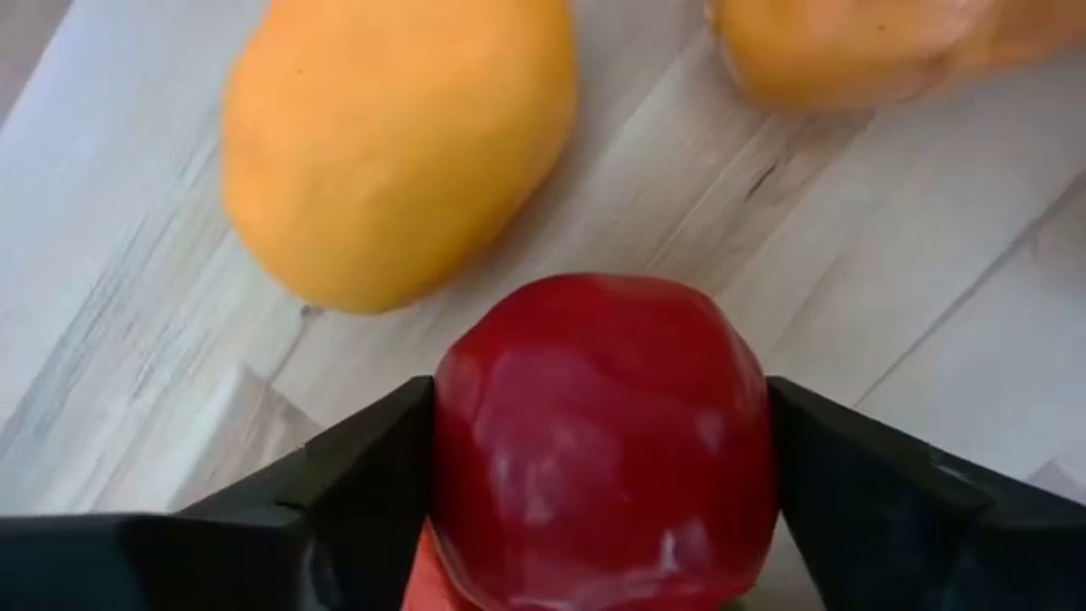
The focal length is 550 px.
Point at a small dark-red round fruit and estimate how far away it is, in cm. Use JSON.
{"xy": [604, 443], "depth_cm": 8.1}
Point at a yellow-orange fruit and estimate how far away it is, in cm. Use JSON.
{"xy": [399, 145], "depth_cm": 8.7}
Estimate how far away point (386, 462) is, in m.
0.078
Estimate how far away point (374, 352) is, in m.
0.147
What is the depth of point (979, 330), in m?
0.130
